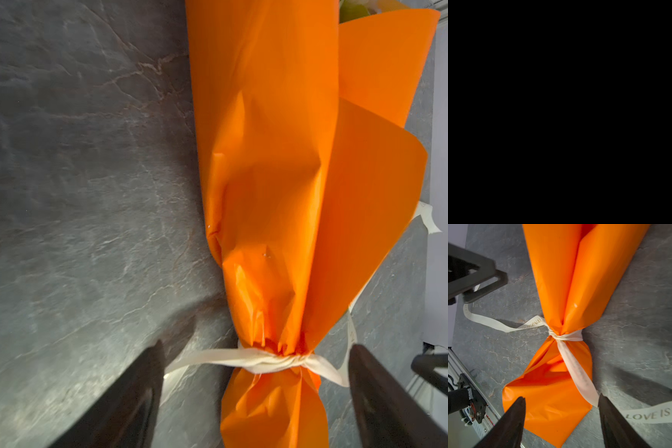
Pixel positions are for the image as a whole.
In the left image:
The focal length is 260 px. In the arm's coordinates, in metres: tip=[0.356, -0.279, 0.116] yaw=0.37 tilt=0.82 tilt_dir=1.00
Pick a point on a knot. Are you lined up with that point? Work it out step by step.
Knot: at (269, 360)
Going straight down, the gripper lands at: (147, 295)
Offset right in the image ≈ 0.067 m
Offset up in the image ≈ -0.046 m
Image right, in the arm's axes = (cos(yaw), sin(yaw)) = (cos(0.37), sin(0.37)) = (0.932, 0.362)
Image up, in the arm's axes = (-sin(yaw), cos(yaw)) = (-0.362, 0.932)
Move = offset right × image right + offset up × image up = 0.067 × (0.932, 0.362) + (-0.046) × (-0.362, 0.932) = (0.079, -0.019) m
New position = tip + move = (0.356, -0.279) + (0.079, -0.019) = (0.435, -0.298) m
Distance to move = √(0.079² + (-0.019)²) = 0.081 m
Lined up (within 0.02 m)? 0.081 ≥ 0.02, so no
